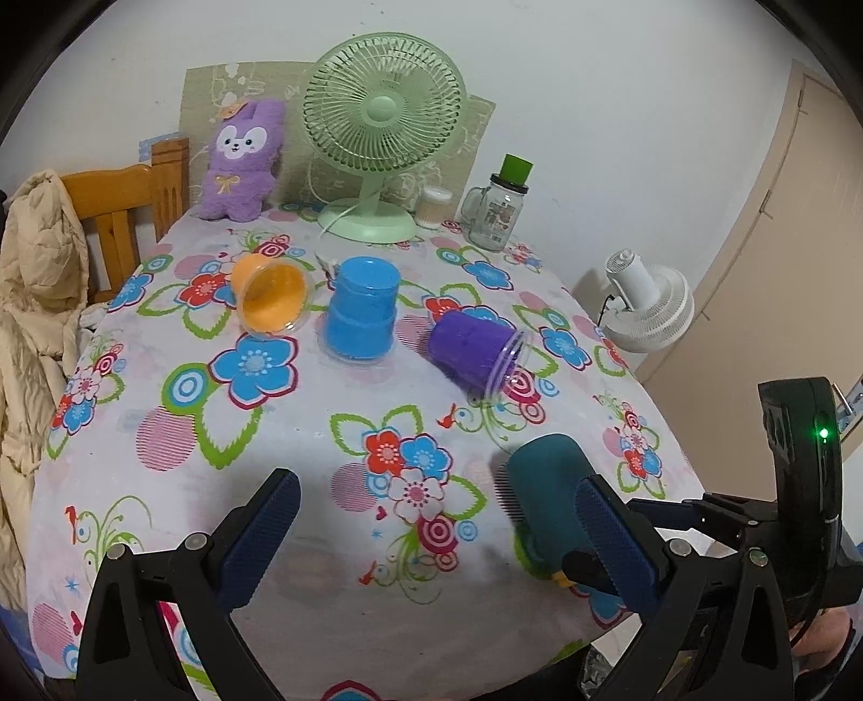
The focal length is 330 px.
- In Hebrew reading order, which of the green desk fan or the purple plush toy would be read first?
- The green desk fan.
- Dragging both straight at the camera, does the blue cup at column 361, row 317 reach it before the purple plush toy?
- Yes.
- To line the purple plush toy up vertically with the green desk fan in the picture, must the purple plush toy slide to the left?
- No.
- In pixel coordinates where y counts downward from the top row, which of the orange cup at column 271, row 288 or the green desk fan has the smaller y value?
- The green desk fan.
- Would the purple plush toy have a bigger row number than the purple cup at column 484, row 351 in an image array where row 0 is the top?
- No.
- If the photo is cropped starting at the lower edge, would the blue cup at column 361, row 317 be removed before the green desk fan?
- Yes.
